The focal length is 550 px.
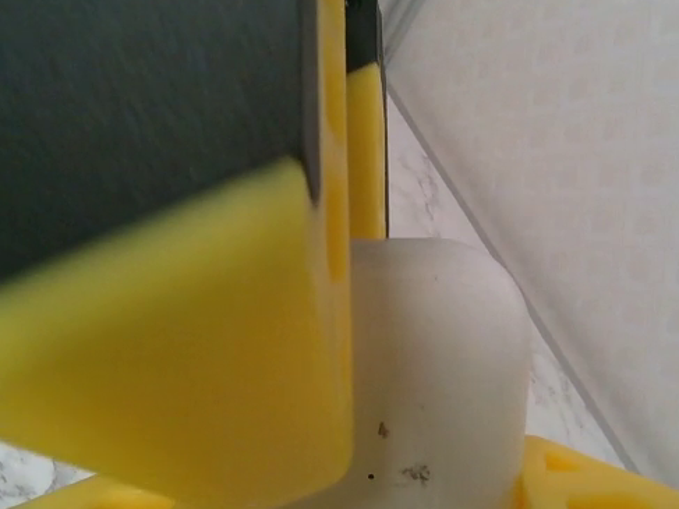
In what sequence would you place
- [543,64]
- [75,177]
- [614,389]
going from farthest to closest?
1. [543,64]
2. [614,389]
3. [75,177]

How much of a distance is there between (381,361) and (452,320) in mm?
11

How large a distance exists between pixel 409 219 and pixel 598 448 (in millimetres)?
310

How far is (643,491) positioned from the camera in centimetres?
6.7

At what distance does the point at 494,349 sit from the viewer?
72mm

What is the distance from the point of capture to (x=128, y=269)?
4.9cm

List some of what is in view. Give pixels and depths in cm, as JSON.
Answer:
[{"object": "case", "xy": [438, 389], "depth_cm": 7.0}]

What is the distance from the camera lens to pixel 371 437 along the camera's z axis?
7.0cm

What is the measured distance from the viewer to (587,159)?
583 mm

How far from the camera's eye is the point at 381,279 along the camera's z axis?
0.233ft

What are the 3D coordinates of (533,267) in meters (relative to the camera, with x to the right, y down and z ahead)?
(0.235, 0.015, 0.654)

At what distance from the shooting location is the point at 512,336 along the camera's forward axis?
0.240 ft

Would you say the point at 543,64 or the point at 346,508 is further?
the point at 543,64

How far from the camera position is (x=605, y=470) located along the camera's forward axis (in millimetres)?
74

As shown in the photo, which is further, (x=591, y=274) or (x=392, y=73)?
(x=392, y=73)

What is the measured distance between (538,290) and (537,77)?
252 millimetres

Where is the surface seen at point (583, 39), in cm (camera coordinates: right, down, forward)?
(26.4, -23.2, 57.8)

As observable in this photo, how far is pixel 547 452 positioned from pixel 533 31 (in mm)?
654
